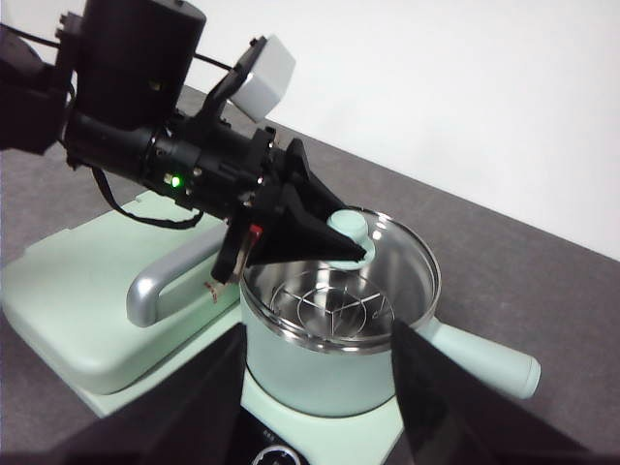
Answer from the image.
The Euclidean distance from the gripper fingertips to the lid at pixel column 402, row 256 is 26.5 cm.
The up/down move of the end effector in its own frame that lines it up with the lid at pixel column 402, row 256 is 8.5 cm down.
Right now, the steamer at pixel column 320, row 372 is 19.7 cm from the gripper tips.
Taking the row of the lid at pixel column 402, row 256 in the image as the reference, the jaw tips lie below it.
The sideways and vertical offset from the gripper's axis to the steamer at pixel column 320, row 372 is 0.1 cm to the right and 13.1 cm down.
